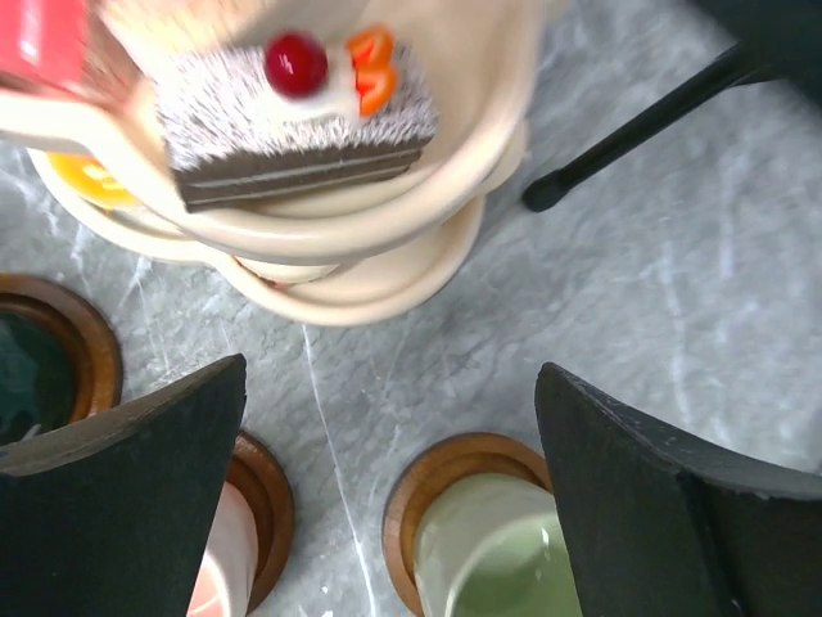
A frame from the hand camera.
Does the TCP fall short of the brown saucer at (x=254, y=472) after 0.8cm along its heading? Write 1 for yes and 0 for no.
Answer:
1
My fingers vs the brown saucer at (x=254, y=472): how far apart, left to right? Use a full sentence.
Answer:
With respect to the gripper tips, the lateral displacement of the brown saucer at (x=254, y=472) is 7.5cm left.
Looking at the image, how far left or right of the fingertips is the mug at (x=492, y=553)? Use a full sentence.
Answer:
The sideways correction needed to align the end effector with the mug at (x=492, y=553) is 4.0cm right.
